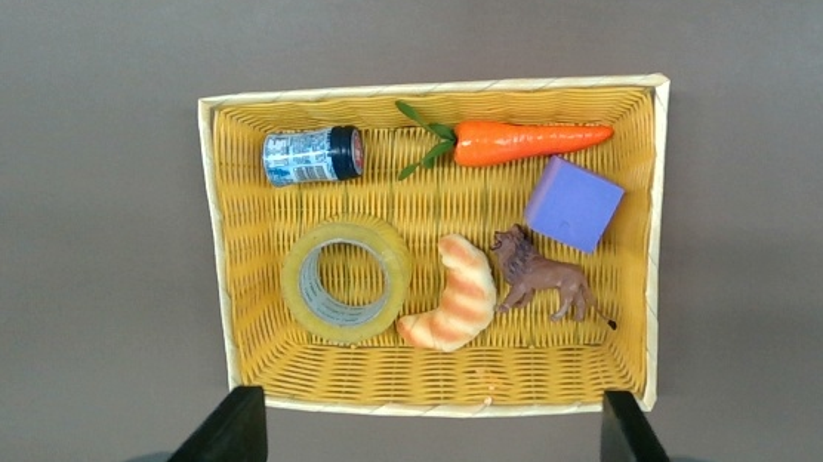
The striped croissant lies roughly 37.0 cm from the fingertips.
The lateral correction needed for the yellow basket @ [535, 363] is to the right.
To line the gripper up with the tape, it needs to move 11.1 cm to the left.
The approach-axis offset between the TCP and the tape is 35.4 cm.
Depth-wise, along the approach, the yellow basket lies in front of the fingers by 37.2 cm.
